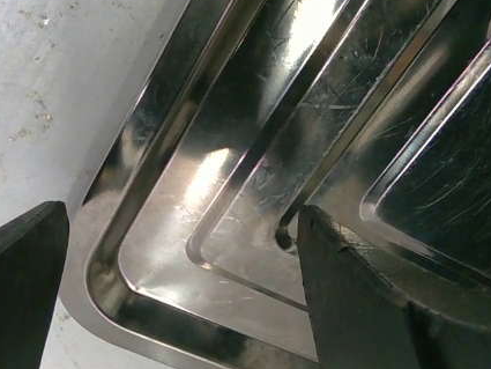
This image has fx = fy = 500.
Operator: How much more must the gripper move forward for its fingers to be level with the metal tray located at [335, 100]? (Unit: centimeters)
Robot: 3.1
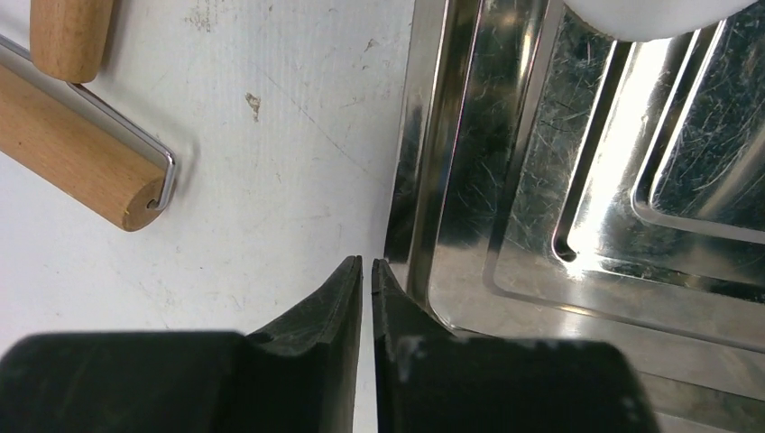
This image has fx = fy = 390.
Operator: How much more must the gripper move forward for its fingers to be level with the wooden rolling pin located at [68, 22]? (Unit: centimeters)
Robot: 6.3
